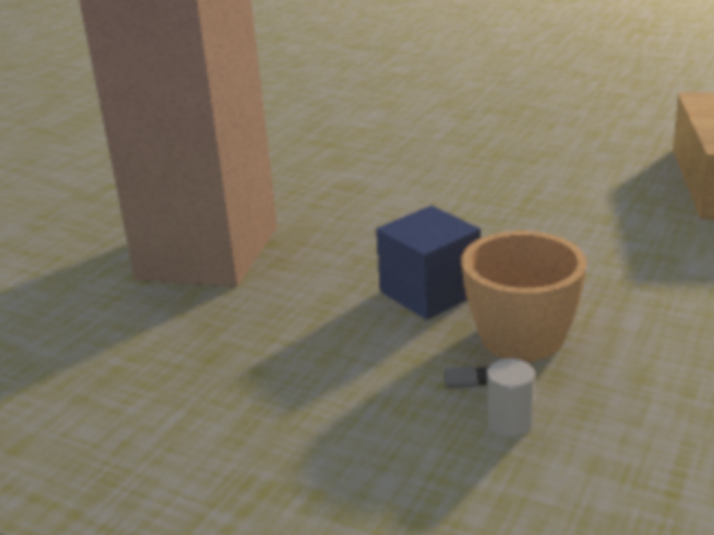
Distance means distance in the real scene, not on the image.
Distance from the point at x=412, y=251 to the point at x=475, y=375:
0.092 metres
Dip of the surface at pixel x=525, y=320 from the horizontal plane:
80°
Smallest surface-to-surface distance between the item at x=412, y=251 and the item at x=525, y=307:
0.018 metres
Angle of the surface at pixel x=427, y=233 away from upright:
90°
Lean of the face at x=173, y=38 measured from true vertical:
0°
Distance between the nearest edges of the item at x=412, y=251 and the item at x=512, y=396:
0.097 metres
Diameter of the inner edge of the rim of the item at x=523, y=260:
0.063 metres
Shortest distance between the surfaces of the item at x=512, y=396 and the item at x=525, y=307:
0.034 metres
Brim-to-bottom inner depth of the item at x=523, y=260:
0.050 metres
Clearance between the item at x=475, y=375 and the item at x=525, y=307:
0.013 metres
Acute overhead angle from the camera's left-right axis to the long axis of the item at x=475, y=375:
0°
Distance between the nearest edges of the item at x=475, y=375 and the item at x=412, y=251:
0.059 metres
